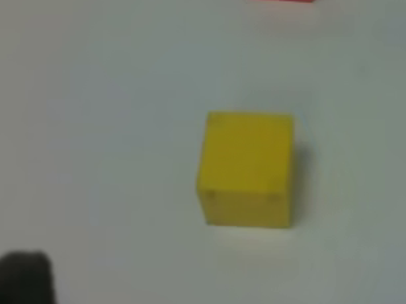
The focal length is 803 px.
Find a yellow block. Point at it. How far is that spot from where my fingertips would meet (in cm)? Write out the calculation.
Where the fingertips would meet: at (319, 279), depth ≈ 12.0 cm
Yellow block: at (247, 169), depth ≈ 36.2 cm
Forward = object depth - fingertip depth = 36.2 - 12.0 = 24.2 cm
Right of the fingertips ≈ -2.7 cm
Down from the fingertips ≈ 1.1 cm
Straight-line distance = sqrt(forward^2 + right^2 + down^2) = sqrt(24.2^2 + (-2.7)^2 + 1.1^2) = 24.4 cm
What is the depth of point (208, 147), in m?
0.37
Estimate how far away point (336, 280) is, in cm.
37.3
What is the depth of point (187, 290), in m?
0.37
